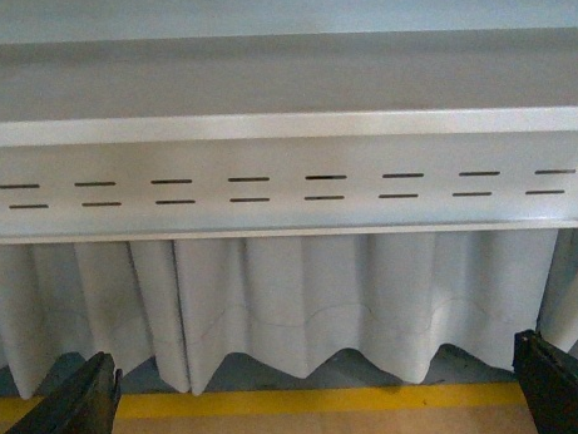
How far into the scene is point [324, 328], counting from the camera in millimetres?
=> 765
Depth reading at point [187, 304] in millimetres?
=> 684
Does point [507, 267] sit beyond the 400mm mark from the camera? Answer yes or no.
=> yes
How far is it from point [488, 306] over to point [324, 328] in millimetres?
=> 254
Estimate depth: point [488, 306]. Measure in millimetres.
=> 779
